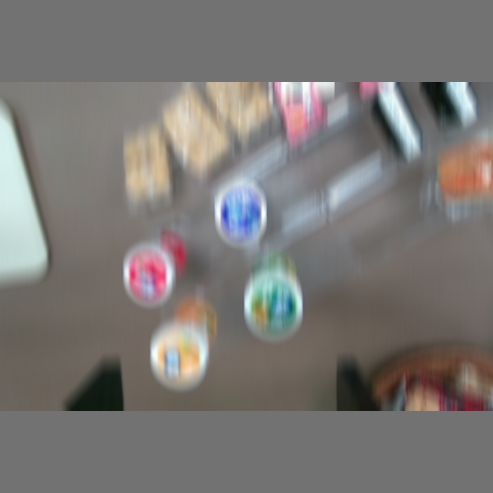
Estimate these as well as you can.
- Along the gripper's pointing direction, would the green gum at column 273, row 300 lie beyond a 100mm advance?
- Yes
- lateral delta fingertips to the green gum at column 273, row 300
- Right: 25mm
